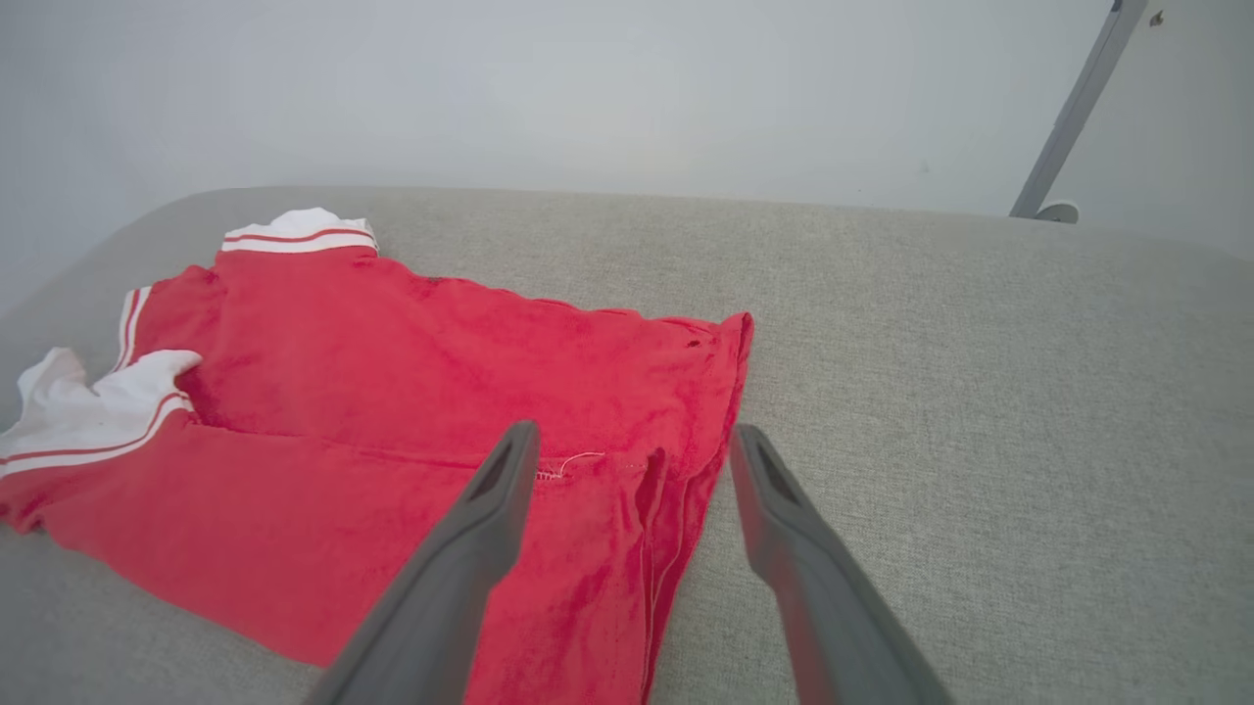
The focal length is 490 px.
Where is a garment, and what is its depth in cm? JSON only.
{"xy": [392, 392], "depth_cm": 27.0}
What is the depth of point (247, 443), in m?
0.251
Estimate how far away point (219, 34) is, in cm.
55.8
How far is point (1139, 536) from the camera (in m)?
0.193
